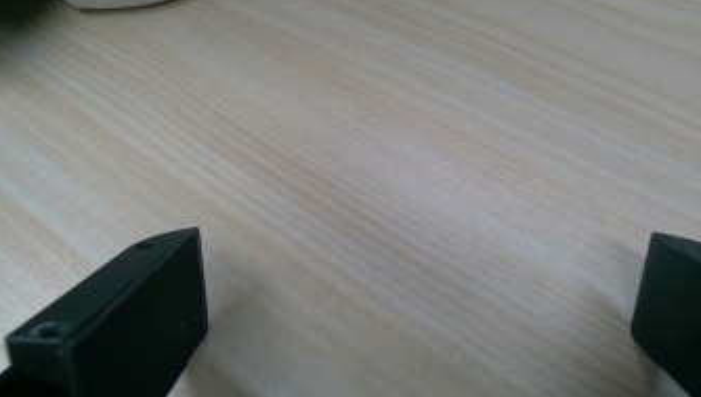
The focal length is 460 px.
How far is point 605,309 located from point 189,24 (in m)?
0.142

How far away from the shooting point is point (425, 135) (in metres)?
0.123

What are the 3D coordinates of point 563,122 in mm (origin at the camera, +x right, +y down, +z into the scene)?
(59, -21, 123)

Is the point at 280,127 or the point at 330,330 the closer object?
the point at 330,330

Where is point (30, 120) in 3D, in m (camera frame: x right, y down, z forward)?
(-0.088, -0.021, 0.131)

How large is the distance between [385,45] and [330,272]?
7.3 centimetres

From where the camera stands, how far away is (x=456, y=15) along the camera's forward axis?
14.4cm

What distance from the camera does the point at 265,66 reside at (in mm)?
137

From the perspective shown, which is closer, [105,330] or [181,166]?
[105,330]

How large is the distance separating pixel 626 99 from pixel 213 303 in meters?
0.123

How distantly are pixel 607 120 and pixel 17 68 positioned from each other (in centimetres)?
17.1

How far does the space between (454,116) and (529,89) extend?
2.4 centimetres

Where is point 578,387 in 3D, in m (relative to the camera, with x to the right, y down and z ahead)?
(0.048, 0.039, 0.091)

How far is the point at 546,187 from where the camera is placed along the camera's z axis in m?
0.113

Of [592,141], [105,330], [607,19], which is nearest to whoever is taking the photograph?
[105,330]

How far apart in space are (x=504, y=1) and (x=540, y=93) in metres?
0.039

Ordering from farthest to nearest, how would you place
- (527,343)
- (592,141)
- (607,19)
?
(607,19) → (592,141) → (527,343)

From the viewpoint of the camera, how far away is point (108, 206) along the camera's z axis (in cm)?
11.7

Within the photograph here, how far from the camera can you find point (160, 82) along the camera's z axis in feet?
0.443

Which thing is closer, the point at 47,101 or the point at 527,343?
the point at 527,343

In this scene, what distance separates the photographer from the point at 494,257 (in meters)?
0.106

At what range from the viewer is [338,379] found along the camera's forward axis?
9.5 cm

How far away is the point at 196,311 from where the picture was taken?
0.081 meters
